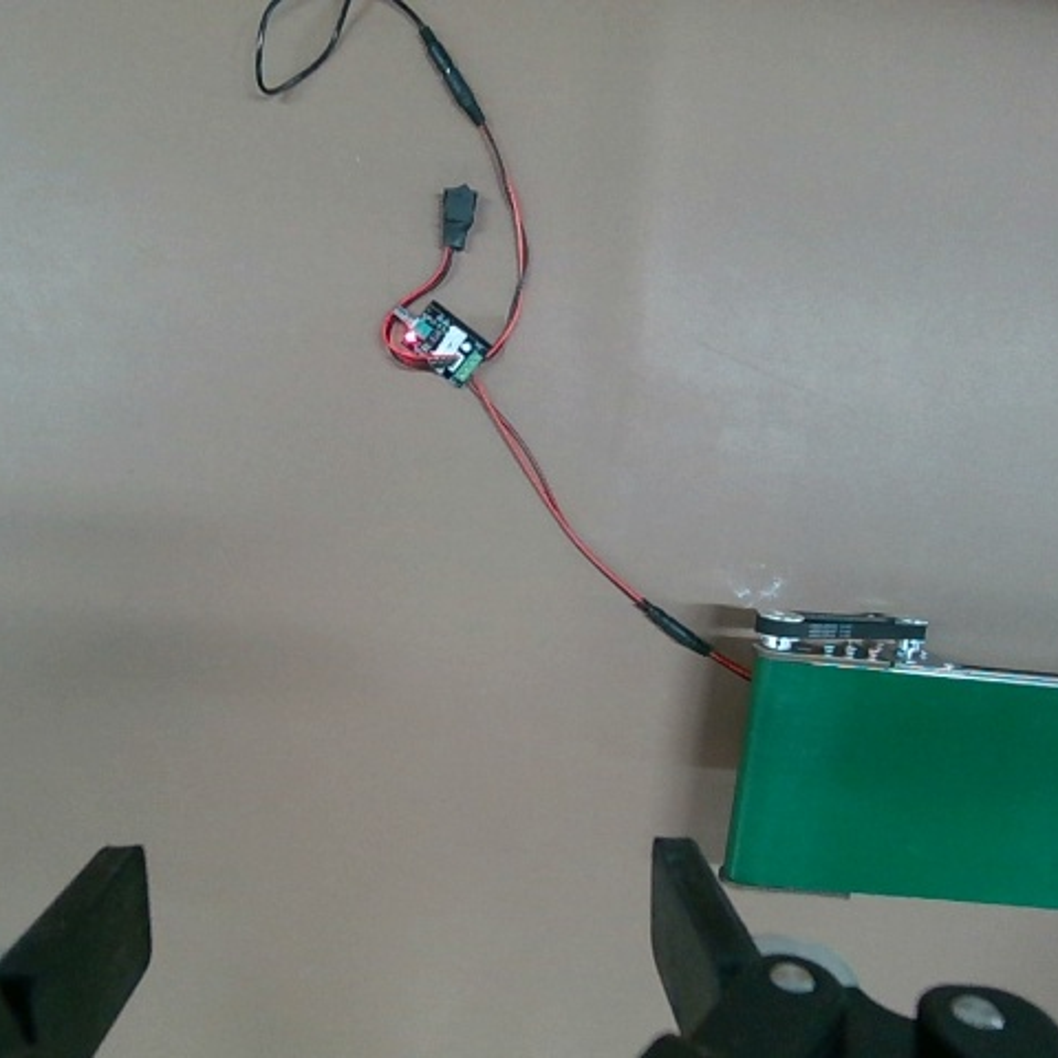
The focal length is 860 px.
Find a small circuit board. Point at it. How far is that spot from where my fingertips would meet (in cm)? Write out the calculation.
Where the fingertips would meet: at (405, 861), depth: about 16.4 cm
Small circuit board: at (439, 336), depth: about 54.9 cm
Forward = object depth - fingertip depth = 54.9 - 16.4 = 38.5 cm
Right of the fingertips: about -0.2 cm
Down from the fingertips: about -19.2 cm
Total distance = sqrt(forward^2 + right^2 + down^2) = sqrt(38.5^2 + (-0.2)^2 + (-19.2)^2) = 43.0 cm
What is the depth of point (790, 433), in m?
0.57
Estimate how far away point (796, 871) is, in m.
0.54
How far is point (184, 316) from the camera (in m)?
0.56
